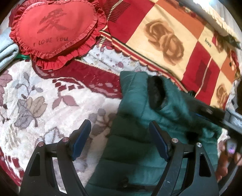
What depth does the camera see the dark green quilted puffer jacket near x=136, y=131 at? 16.8 centimetres
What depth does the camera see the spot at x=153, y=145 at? 15.5 centimetres
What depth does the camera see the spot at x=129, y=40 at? 30.1 centimetres
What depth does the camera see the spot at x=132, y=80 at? 24.8 centimetres
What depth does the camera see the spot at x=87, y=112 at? 20.3 centimetres
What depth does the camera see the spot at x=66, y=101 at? 21.5 centimetres
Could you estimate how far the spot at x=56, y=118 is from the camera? 17.5 centimetres
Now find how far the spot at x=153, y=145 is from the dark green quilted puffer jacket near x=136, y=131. 4.4 centimetres
